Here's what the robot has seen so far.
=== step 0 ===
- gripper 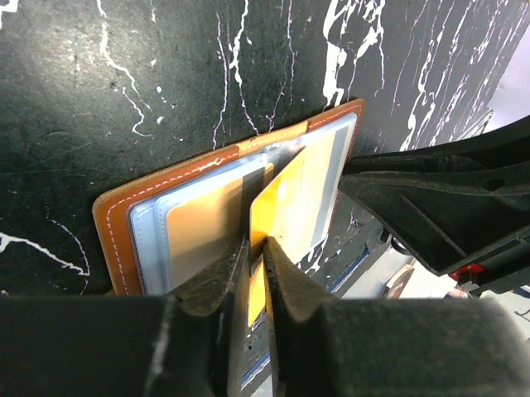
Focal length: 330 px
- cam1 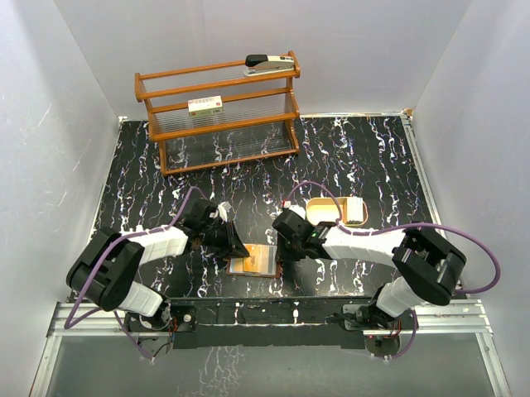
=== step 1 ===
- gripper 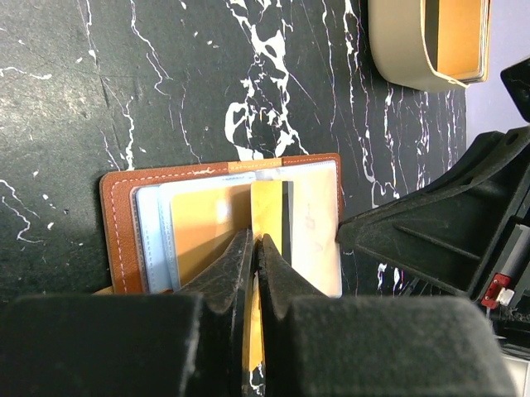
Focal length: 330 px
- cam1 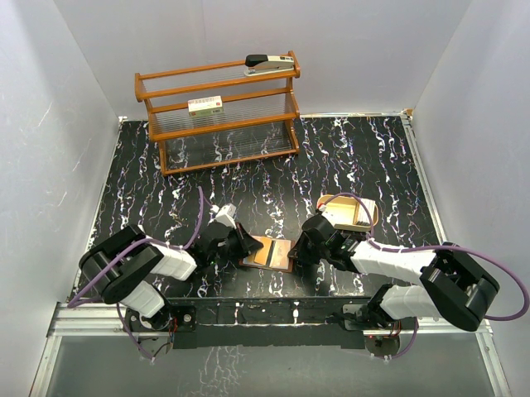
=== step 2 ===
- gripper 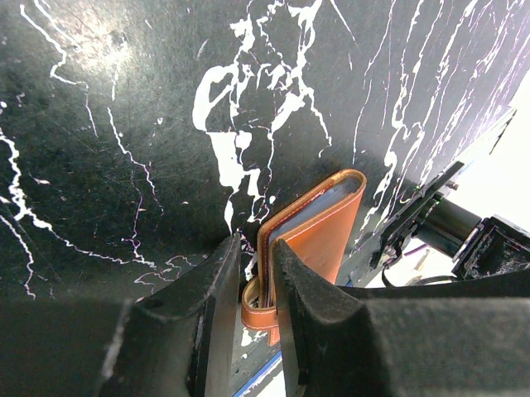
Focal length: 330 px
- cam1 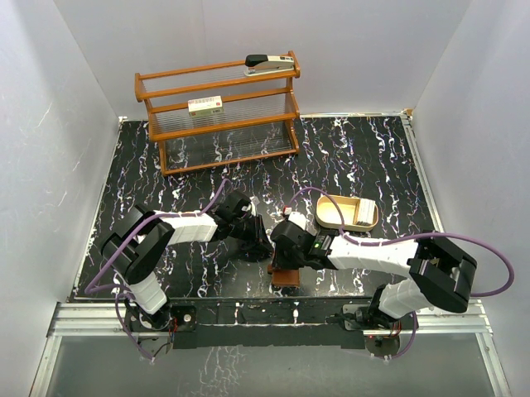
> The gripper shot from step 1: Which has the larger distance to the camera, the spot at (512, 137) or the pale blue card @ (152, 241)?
spot at (512, 137)
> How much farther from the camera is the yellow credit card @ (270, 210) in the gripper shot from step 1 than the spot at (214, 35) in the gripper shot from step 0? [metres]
0.066
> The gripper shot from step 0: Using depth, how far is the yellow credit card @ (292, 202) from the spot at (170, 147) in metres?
0.080
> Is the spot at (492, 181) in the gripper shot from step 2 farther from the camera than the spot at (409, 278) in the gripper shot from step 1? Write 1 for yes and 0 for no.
1
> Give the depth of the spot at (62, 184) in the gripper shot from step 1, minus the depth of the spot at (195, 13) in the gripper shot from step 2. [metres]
0.022
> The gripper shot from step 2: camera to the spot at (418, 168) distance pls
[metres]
0.315
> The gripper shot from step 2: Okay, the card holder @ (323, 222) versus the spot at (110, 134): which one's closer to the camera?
spot at (110, 134)
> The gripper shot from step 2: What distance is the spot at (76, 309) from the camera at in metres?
0.034
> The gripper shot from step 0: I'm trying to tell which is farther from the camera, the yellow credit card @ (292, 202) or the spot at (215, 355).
yellow credit card @ (292, 202)
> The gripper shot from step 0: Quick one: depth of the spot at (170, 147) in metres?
0.106
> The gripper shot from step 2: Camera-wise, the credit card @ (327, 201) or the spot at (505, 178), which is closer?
credit card @ (327, 201)
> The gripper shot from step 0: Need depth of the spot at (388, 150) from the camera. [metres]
0.275
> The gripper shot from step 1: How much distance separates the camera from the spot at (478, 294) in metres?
0.176
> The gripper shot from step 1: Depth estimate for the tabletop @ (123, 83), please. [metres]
0.117
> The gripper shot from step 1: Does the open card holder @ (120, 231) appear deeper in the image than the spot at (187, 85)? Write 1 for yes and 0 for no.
0
